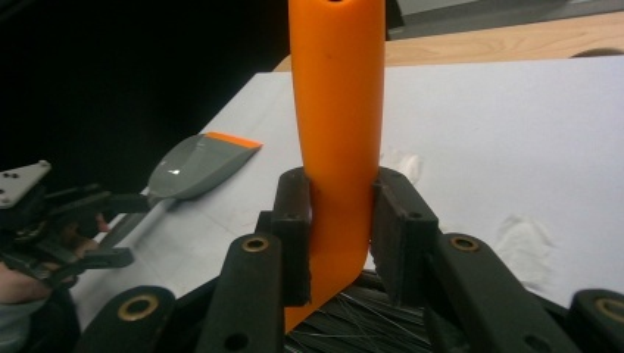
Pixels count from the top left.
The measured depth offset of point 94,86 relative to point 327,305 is 0.46 m.
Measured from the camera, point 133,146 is 0.78 m away.
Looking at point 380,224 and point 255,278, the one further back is point 380,224.
